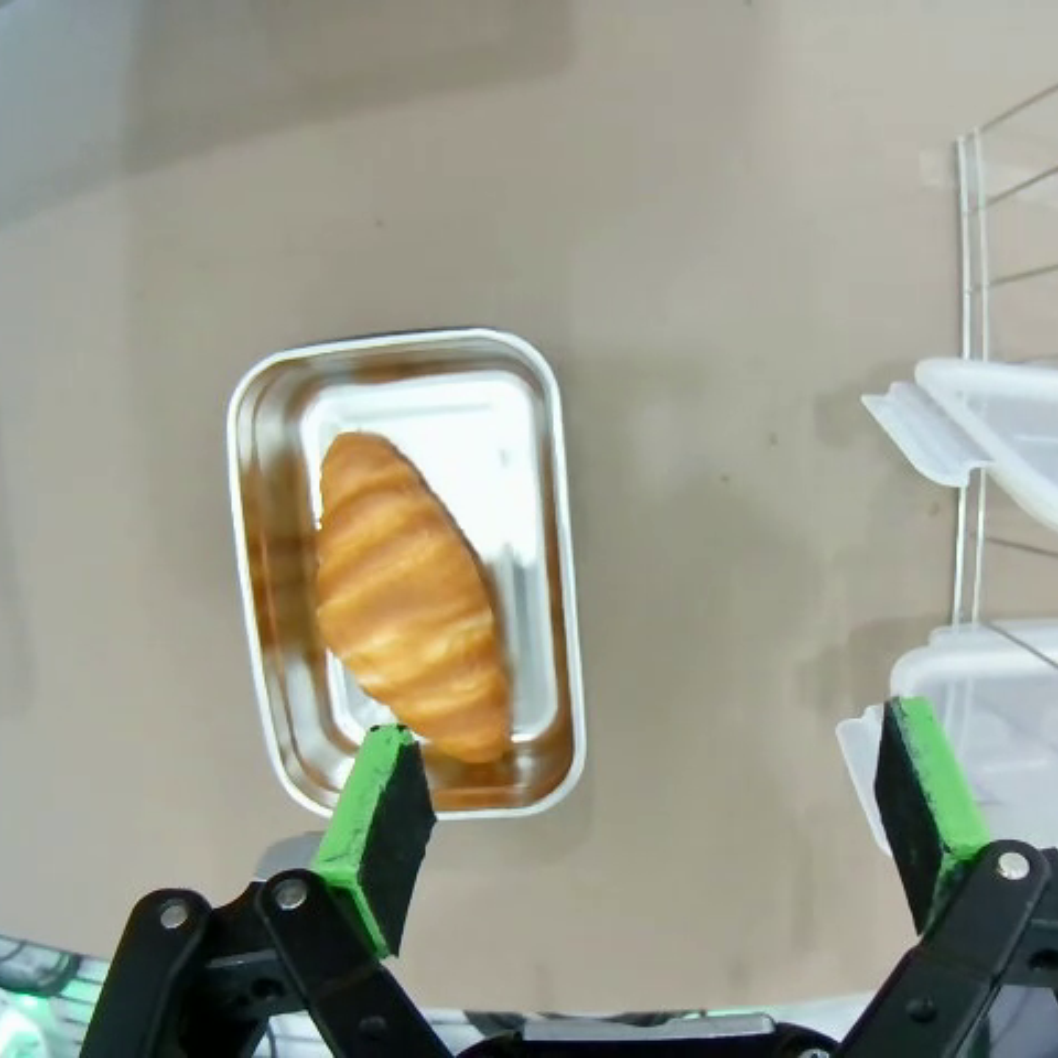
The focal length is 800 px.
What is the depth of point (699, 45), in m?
0.31
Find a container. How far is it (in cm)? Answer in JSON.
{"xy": [463, 397], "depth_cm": 32.6}
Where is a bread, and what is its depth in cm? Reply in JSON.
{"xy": [408, 622], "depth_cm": 29.6}
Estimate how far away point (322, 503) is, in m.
0.31
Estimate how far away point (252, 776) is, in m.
0.35
